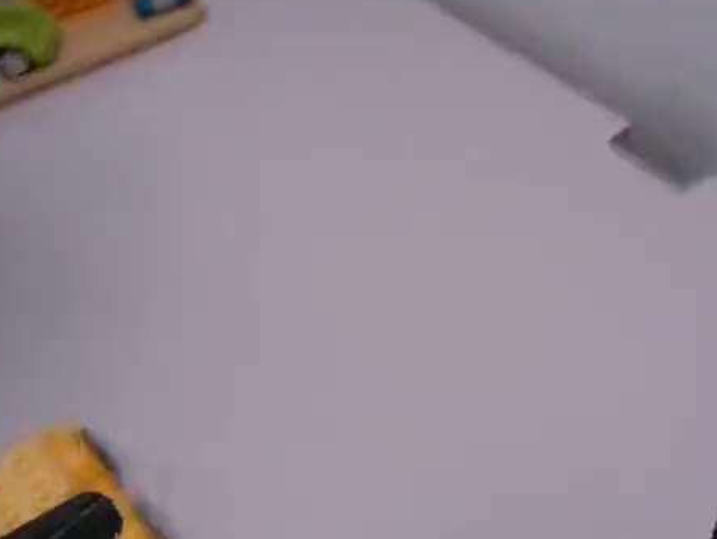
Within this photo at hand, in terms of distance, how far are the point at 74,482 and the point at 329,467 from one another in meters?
0.111

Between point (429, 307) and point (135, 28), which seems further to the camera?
point (135, 28)

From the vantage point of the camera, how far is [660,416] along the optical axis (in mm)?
304

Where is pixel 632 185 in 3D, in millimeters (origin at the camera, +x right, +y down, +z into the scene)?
(181, -56, 404)

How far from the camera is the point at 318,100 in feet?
1.564

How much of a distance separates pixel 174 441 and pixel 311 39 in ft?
1.140

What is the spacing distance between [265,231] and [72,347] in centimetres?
12.6

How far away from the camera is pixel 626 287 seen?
13.91 inches

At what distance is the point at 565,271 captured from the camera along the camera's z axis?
36.4cm

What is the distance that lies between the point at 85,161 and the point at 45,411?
19.0cm

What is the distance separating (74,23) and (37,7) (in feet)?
0.091

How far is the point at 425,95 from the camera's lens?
0.474m

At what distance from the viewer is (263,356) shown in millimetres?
345

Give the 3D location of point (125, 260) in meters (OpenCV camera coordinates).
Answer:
(-0.140, -0.005, 0.395)

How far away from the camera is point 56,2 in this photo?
545mm

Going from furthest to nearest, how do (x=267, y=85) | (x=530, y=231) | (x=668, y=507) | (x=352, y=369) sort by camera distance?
(x=267, y=85) → (x=530, y=231) → (x=352, y=369) → (x=668, y=507)

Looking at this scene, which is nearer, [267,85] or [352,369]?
[352,369]

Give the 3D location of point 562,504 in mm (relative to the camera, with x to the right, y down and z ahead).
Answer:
(95, 110, 281)

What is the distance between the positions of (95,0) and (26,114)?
13.5cm

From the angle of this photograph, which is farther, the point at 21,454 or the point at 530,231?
the point at 530,231

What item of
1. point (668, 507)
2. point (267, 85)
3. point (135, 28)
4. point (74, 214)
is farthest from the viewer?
point (135, 28)

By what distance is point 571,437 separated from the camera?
0.301 m

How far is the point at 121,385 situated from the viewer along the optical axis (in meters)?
0.341
